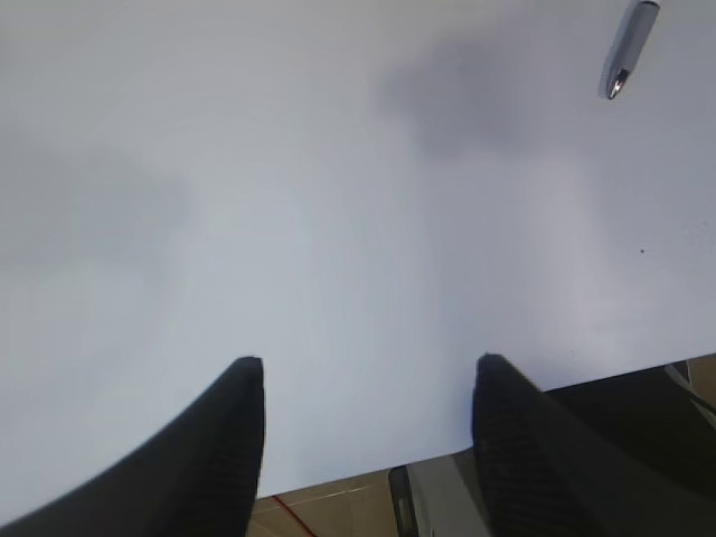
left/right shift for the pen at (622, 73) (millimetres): right: 145
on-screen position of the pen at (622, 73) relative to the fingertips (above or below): above
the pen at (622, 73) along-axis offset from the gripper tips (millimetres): 227
